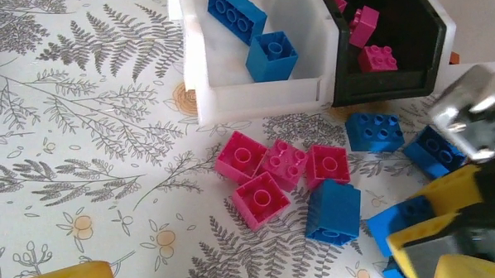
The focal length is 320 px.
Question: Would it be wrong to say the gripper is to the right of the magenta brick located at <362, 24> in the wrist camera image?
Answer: yes

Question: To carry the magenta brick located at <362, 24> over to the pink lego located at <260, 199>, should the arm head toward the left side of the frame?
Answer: yes

